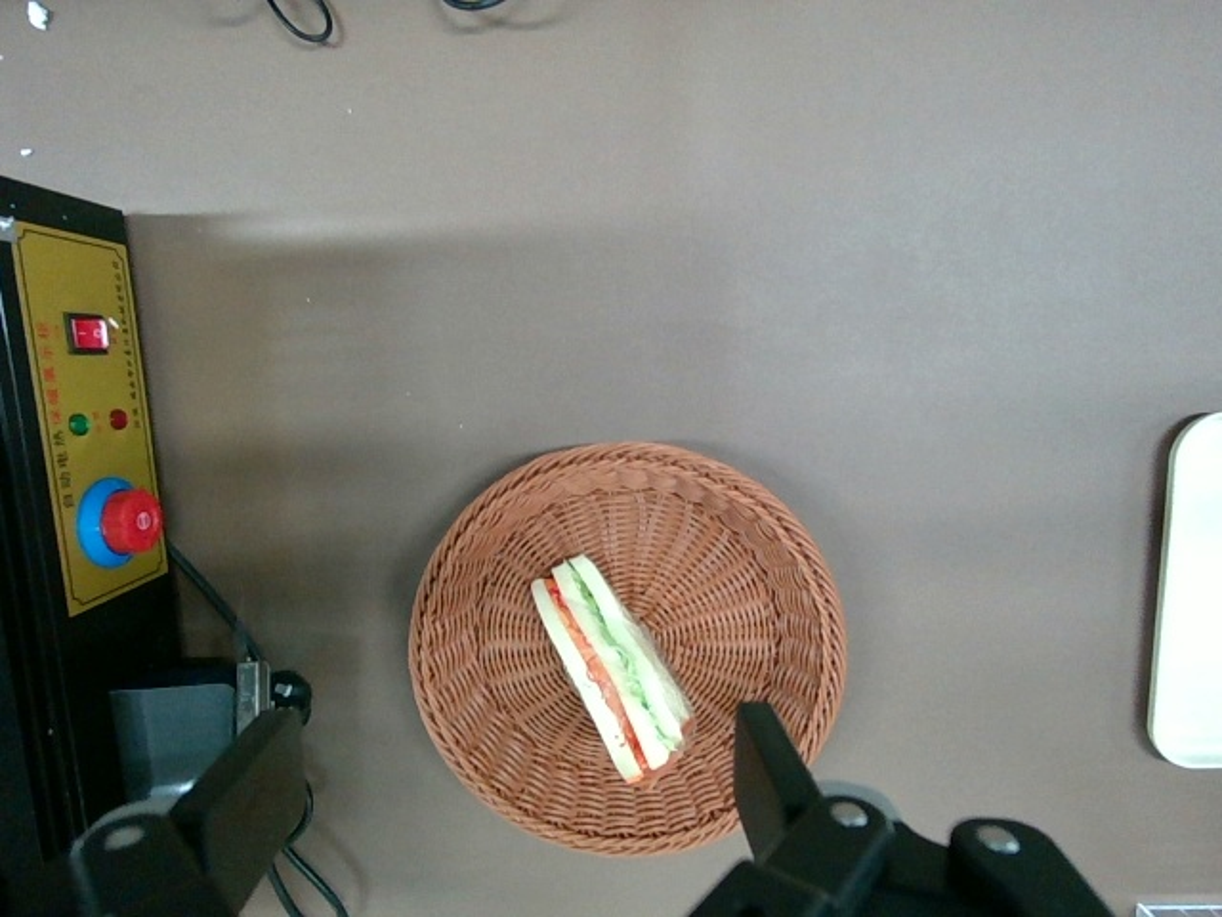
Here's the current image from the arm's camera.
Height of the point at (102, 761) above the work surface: 102 mm.
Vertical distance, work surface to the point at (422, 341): 0 mm.
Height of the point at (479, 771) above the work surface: 48 mm.
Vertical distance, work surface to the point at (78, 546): 101 mm.
